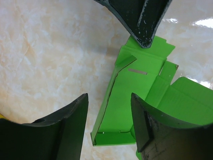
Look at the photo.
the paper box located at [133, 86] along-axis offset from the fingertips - 0.04 meters
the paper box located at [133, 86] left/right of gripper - Right
